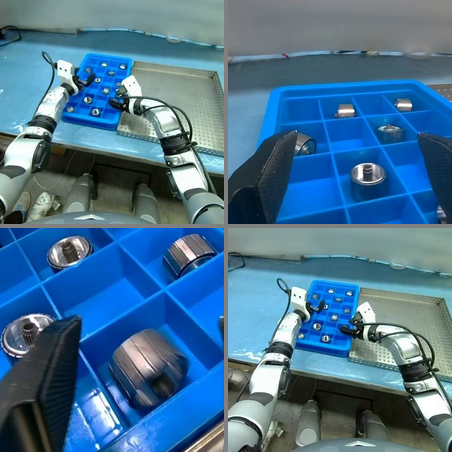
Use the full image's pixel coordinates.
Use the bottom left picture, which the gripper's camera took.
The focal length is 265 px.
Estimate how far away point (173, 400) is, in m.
0.094
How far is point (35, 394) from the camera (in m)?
0.061
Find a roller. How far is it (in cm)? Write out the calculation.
Position in the image: (148, 369)
Endpoints: (120, 390), (174, 348)
Size in the image = √((174 - 120)² + (390 - 348)²) = 68 px
Physical size ≈ 3.2 cm
Distance = focal length · physical size / size in the image = 265 · 3.2 / 68 = 12.5 cm
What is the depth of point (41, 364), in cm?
6.9
